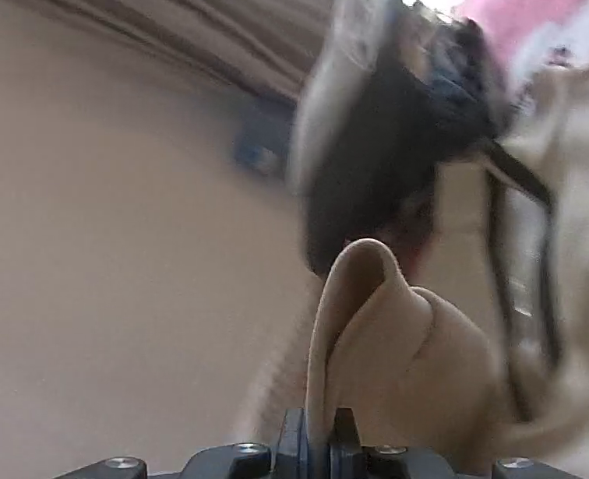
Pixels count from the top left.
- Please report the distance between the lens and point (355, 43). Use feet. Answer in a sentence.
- The distance between the lens and point (355, 43) is 1.9 ft.
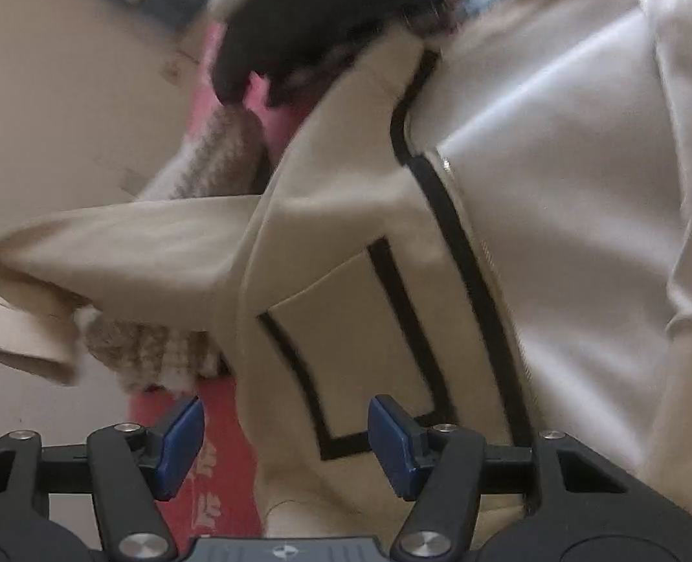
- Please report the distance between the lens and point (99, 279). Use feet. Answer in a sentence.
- The distance between the lens and point (99, 279) is 1.2 ft.
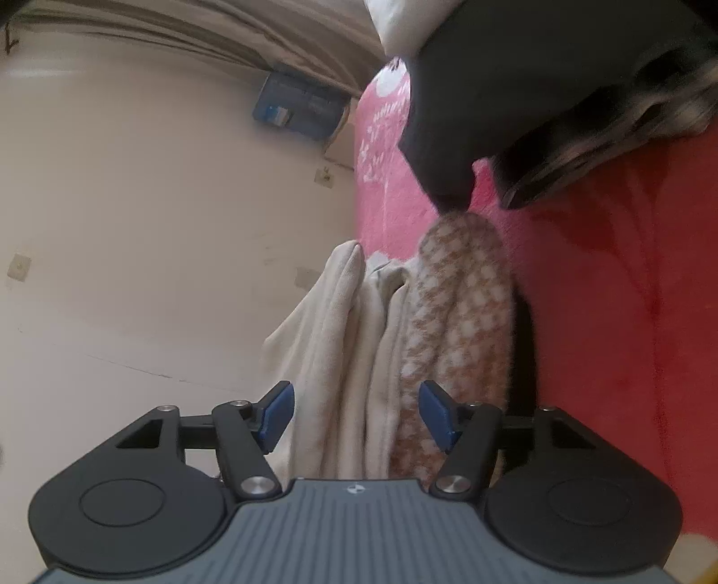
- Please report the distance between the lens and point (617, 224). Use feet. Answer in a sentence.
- The distance between the lens and point (617, 224) is 0.6 ft.
